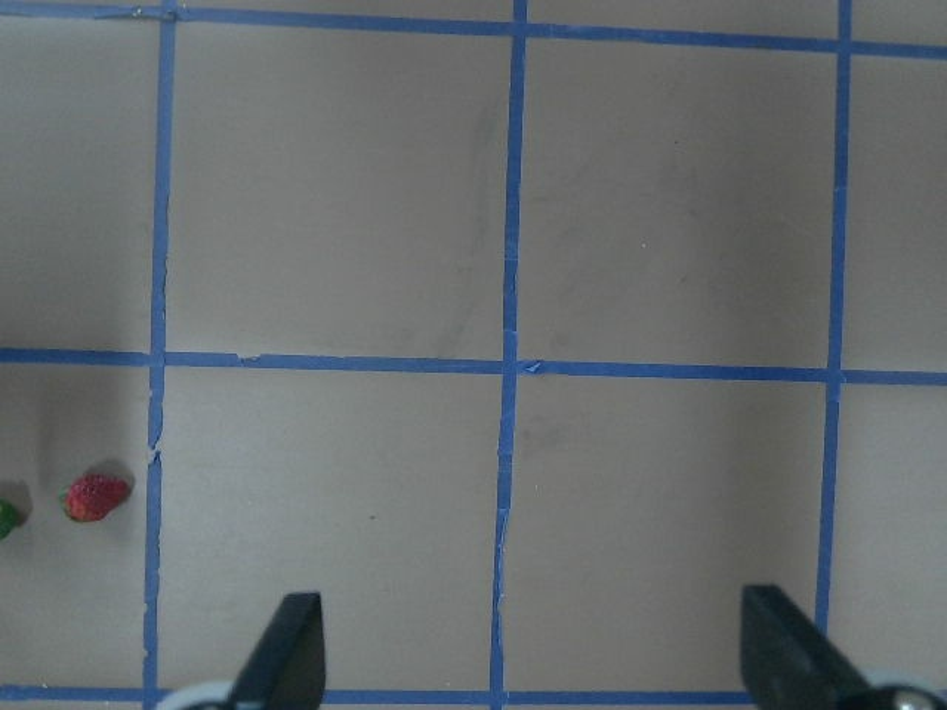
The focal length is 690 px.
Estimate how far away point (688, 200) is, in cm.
48.6
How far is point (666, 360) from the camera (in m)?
0.488
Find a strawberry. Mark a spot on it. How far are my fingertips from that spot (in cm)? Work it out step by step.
Where the fingertips would meet: pixel (527, 604), depth ≈ 16.0 cm
Strawberry: pixel (93, 494), depth ≈ 44.8 cm
Ahead = object depth - fingertip depth = 44.8 - 16.0 = 28.8 cm
Right of the fingertips ≈ -26.2 cm
Down from the fingertips ≈ 3.2 cm
Distance = √(ahead² + right² + down²) = √(28.8² + (-26.2)² + 3.2²) = 39.1 cm
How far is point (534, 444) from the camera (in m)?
0.486
